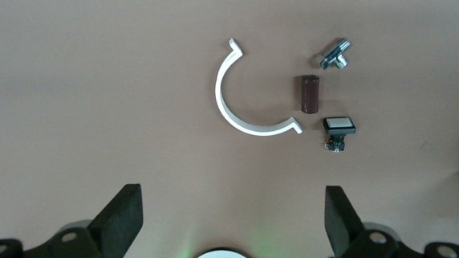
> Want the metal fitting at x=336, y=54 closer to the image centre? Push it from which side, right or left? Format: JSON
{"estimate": "right"}
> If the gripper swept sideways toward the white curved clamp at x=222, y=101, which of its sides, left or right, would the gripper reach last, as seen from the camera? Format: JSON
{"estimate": "left"}
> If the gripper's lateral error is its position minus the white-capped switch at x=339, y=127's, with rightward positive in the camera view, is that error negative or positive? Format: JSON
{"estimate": "negative"}
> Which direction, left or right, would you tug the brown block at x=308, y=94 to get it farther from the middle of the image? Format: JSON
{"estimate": "right"}
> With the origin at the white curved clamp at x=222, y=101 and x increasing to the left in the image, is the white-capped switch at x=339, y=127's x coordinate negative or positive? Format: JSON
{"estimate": "negative"}
